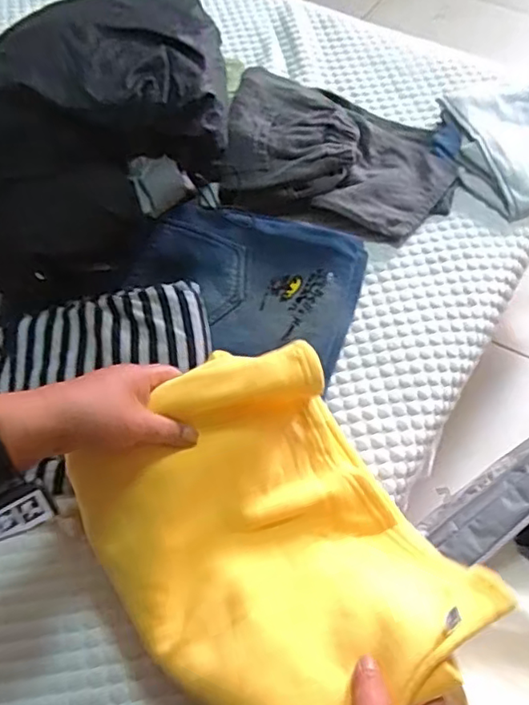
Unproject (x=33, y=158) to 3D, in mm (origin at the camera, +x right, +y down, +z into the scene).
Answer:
(-233, -196, 646)

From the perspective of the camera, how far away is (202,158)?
637 mm

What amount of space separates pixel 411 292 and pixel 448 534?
300mm

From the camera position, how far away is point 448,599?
1.395ft

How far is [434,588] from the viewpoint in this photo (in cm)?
44.2

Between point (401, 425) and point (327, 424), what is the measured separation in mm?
106

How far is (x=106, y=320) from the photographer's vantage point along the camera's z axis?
619mm

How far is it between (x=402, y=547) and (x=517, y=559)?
0.195 metres

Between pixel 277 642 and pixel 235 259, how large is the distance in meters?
0.420

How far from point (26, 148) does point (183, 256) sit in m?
0.187

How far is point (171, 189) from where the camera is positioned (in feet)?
1.998

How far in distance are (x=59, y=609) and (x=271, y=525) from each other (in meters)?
0.218

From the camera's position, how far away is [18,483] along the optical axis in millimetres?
424

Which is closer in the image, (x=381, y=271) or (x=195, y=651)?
(x=195, y=651)

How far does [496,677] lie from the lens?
1.715 ft

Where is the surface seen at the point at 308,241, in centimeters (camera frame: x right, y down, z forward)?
(5.3, -12.4, 67.8)

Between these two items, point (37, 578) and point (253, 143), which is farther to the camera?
point (253, 143)

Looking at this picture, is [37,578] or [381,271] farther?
[381,271]

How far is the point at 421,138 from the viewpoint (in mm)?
853

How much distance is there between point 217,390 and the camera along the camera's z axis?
49.5 centimetres

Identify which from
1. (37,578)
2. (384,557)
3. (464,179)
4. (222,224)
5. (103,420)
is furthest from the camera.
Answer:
(464,179)

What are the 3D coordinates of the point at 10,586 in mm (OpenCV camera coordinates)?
(-241, 226, 568)

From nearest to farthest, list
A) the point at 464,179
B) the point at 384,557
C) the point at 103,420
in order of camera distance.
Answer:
1. the point at 103,420
2. the point at 384,557
3. the point at 464,179
